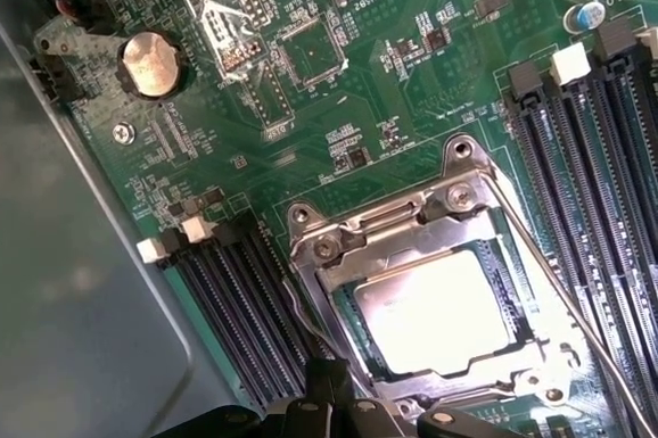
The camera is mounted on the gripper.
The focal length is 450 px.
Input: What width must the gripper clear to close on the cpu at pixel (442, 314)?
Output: 4.2 centimetres
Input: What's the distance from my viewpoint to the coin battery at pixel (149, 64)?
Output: 14.5 centimetres
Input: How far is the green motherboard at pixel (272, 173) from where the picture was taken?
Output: 15.4 centimetres
